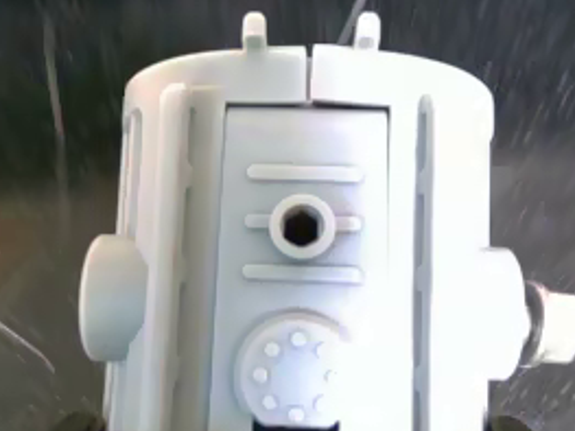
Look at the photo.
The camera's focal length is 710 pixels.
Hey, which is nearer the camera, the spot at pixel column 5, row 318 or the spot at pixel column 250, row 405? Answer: spot at pixel column 250, row 405
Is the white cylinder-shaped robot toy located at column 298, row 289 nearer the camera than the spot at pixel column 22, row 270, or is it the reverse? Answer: white cylinder-shaped robot toy located at column 298, row 289
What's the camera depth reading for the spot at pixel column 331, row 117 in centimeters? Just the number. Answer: 8.4
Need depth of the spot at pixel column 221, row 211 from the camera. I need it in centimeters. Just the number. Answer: 8.1
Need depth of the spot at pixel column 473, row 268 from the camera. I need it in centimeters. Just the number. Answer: 8.1
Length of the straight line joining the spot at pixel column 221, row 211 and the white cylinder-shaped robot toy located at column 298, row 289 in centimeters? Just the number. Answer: 1.3
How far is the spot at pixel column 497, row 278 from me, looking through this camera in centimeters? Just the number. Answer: 8.2
